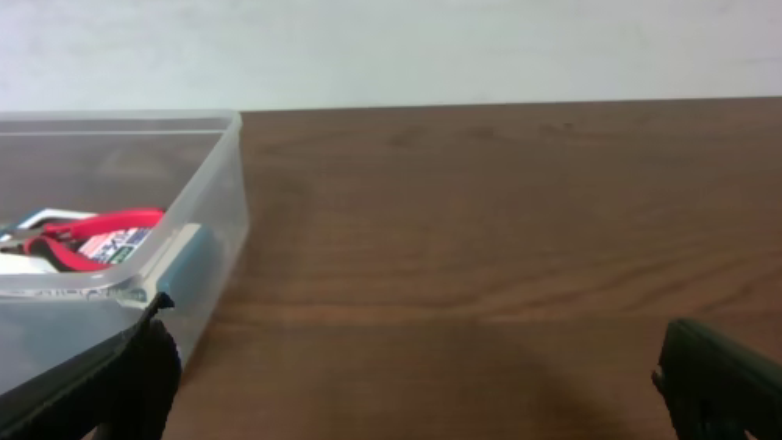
how much further does the gripper need to advance to be level with the container at (14, 164)
roughly 0.297 meters

I need to center on the container at (14, 164). Shift left or right?
left

